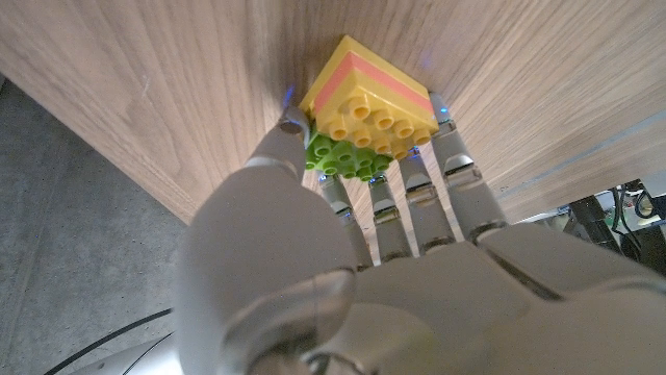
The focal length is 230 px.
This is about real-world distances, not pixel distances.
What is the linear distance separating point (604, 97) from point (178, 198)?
1.087ft

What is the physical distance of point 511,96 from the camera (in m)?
0.144

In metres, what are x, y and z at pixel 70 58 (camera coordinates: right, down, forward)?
(-0.106, -0.052, 0.093)

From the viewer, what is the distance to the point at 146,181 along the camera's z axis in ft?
0.577

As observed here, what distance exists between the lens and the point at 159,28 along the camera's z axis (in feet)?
0.288

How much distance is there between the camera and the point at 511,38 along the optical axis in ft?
0.360

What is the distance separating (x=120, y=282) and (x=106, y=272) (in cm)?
5.5

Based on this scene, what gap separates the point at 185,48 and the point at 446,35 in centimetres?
11.3

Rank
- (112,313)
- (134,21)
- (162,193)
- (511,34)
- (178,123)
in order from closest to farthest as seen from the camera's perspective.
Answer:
(134,21), (511,34), (178,123), (162,193), (112,313)

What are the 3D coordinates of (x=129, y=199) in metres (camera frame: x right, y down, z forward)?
(-0.758, 0.001, 0.854)

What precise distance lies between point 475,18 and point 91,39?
154mm

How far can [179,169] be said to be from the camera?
16.8cm

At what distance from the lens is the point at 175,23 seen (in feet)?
0.285

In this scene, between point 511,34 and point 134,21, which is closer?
point 134,21

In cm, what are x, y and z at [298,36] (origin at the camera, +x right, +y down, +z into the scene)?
(-1.5, -6.2, 9.7)

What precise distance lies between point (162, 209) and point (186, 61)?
976 mm

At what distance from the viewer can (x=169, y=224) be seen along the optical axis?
0.865 meters

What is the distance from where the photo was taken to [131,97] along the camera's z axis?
11.1cm

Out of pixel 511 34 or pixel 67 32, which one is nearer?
pixel 67 32

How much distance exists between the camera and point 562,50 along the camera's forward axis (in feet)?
0.393

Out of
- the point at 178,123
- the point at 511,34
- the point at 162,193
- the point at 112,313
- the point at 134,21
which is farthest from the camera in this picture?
the point at 112,313

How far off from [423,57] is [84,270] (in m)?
1.130
